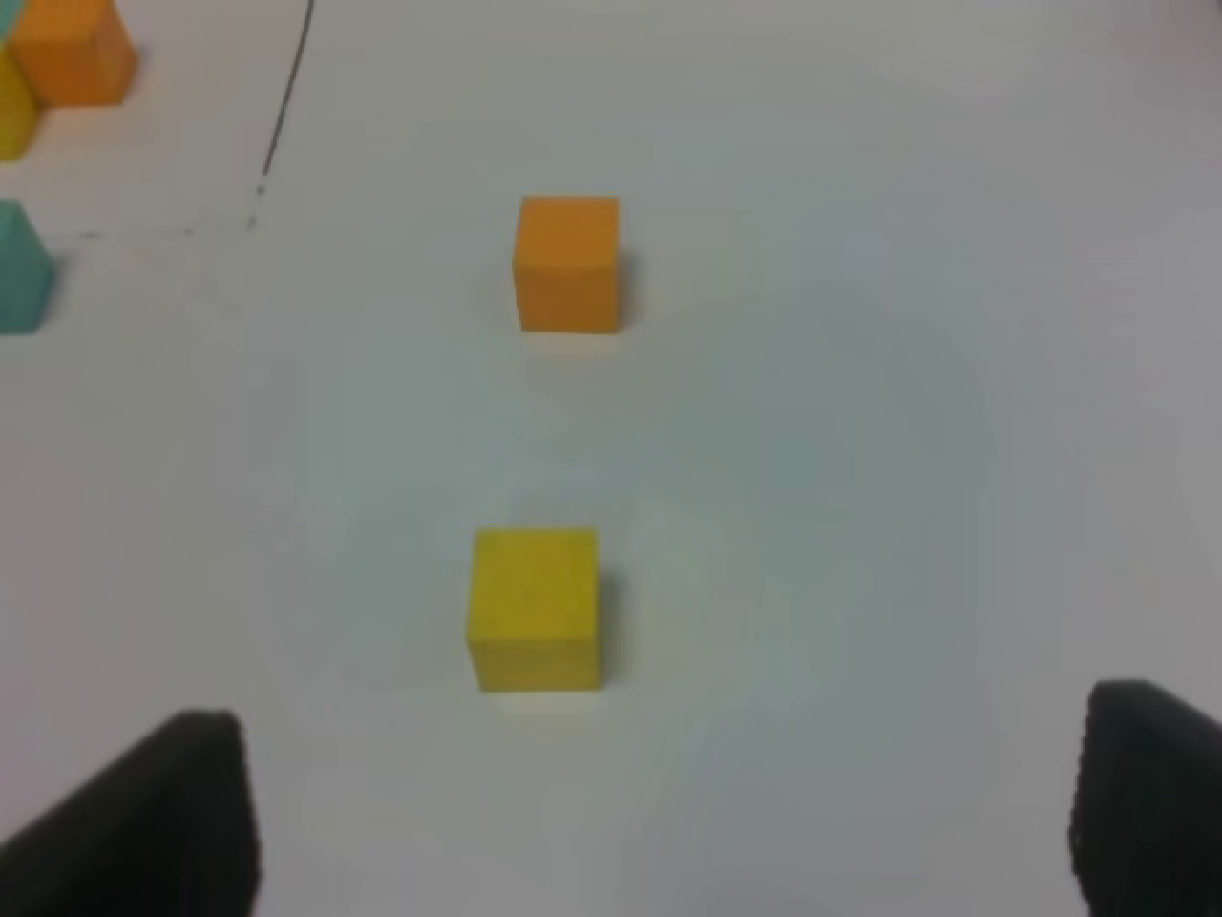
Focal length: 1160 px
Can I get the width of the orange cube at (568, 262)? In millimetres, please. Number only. 40
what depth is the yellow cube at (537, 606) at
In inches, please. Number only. 13.9
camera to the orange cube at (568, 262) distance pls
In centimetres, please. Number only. 43.4
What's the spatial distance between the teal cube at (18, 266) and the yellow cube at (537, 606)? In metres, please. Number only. 0.256
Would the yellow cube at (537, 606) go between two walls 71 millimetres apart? Yep
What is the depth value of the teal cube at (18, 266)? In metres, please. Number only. 0.449
